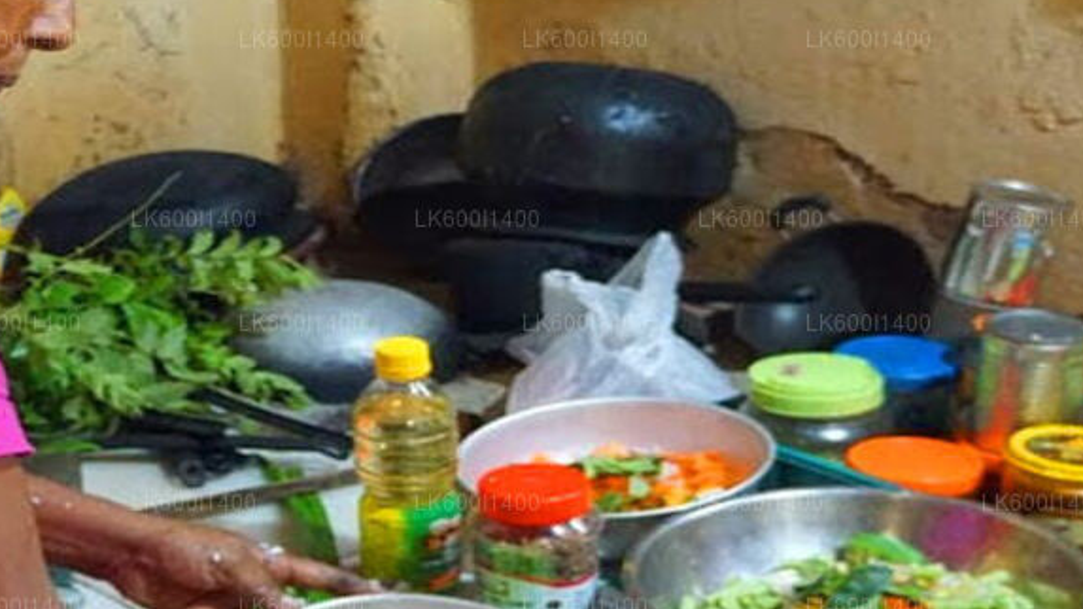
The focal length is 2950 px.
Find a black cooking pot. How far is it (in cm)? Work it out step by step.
Position in the image: (600, 146)
Opposite edges: (460, 133), (734, 156)
Span in the image = √((734 − 460)² + (156 − 133)²) = 275 px
Physical span ≈ 21.3 cm
Depth = focal length × physical span / span in the image = 2950 × 21.3 / 275 = 228.5 cm
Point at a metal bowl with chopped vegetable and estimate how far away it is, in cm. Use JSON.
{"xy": [855, 587], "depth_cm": 177.5}
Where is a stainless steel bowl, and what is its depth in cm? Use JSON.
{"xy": [819, 536], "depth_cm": 188.8}
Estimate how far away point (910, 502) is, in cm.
187.7
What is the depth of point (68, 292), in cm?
217.4
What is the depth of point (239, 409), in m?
2.11
